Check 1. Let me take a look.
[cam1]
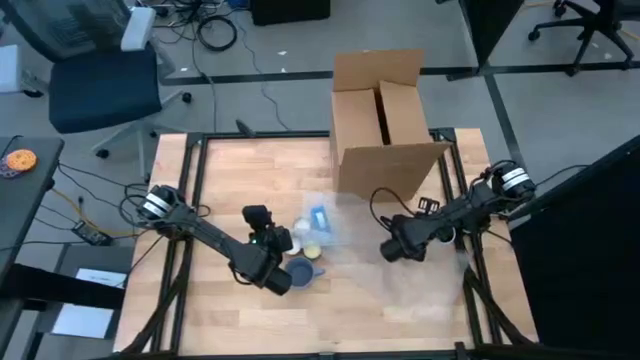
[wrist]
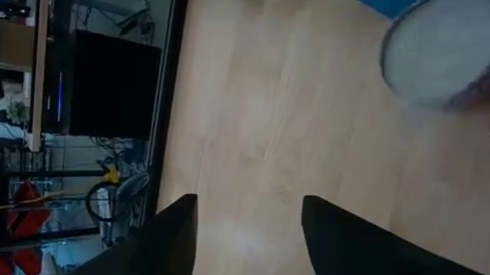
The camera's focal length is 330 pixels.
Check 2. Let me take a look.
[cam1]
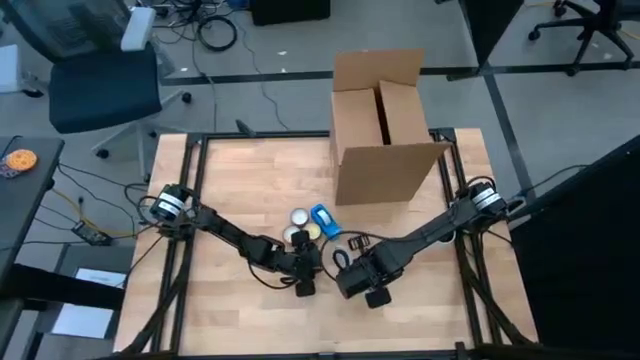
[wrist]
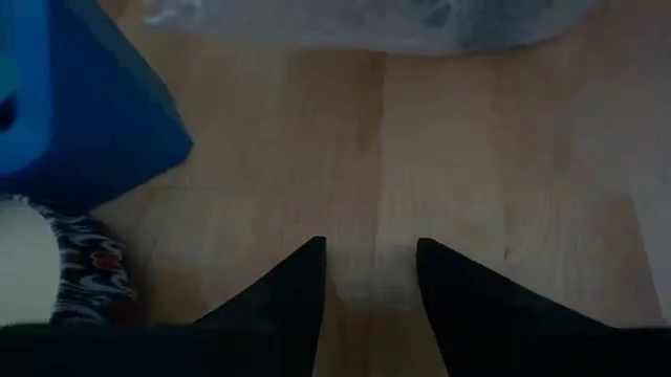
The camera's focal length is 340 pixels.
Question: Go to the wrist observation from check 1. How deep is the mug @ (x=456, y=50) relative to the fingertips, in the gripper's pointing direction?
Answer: Looks like 7.5 cm.

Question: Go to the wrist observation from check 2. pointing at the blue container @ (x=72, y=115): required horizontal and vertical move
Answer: 8.2 cm to the left and 4.4 cm up, roughly.

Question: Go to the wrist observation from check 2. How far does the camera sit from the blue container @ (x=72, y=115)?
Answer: About 9.1 cm from the camera.

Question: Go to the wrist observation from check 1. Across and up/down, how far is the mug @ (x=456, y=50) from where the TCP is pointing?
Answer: Adjust 11.1 cm to the right and 4.8 cm up.

